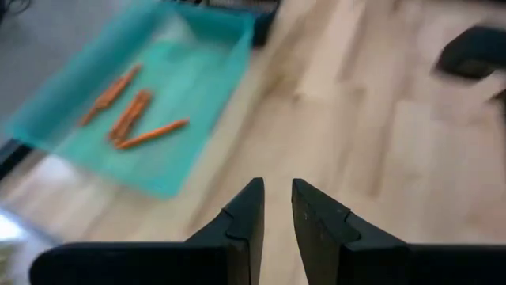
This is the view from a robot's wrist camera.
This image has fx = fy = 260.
**If you want to line up with the teal tray at 188,40, is it a left or a right move?**
Left

**find the forward offset of the teal tray at 188,40 from the fingertips along the gripper's pointing direction**
About 34.0 cm

**Seen from my wrist camera, is the teal tray at 188,40 above or below my line, and how far?**
7.2 cm up

